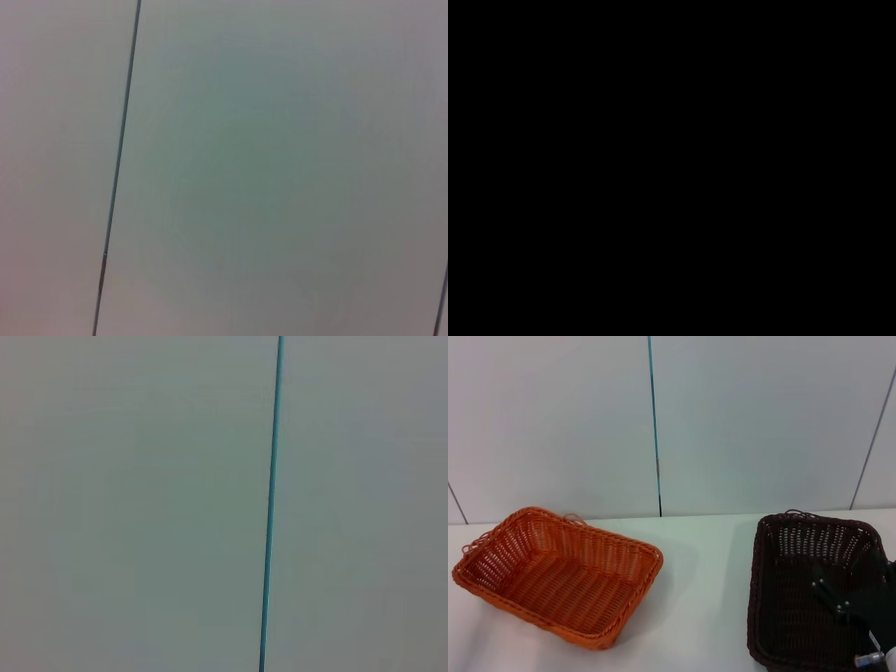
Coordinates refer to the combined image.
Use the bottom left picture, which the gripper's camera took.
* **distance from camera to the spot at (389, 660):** 0.48 meters
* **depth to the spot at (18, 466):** 0.52 meters
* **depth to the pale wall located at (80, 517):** 0.51 meters
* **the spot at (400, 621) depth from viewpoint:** 0.48 meters
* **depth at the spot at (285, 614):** 0.49 meters
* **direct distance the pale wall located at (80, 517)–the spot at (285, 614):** 0.19 meters
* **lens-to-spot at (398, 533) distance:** 0.48 meters
